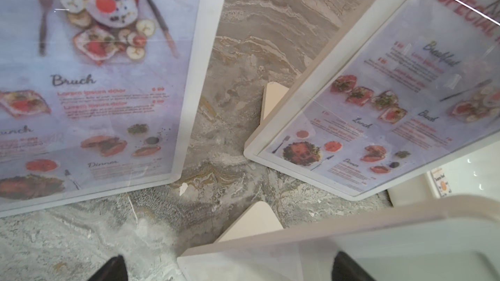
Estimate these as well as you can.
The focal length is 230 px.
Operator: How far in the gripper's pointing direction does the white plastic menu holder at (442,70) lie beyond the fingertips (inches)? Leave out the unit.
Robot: 3.7
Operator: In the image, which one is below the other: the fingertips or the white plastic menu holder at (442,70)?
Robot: the fingertips
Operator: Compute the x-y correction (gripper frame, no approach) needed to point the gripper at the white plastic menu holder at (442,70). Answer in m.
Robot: right by 0.143, then up by 0.051
